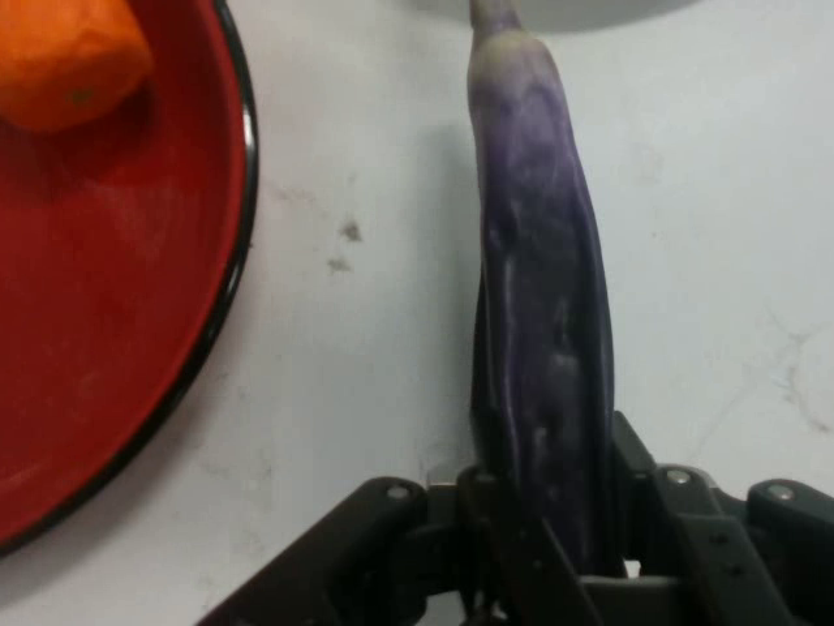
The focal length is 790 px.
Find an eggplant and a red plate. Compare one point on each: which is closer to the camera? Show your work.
Eggplant: pixel (542, 436), depth ≈ 15.7 cm
Red plate: pixel (128, 209), depth ≈ 26.4 cm
Compare the depths: 15.7 < 26.4
Answer: eggplant
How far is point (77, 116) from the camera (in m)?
0.24
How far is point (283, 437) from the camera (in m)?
0.25
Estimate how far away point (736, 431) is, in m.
0.24
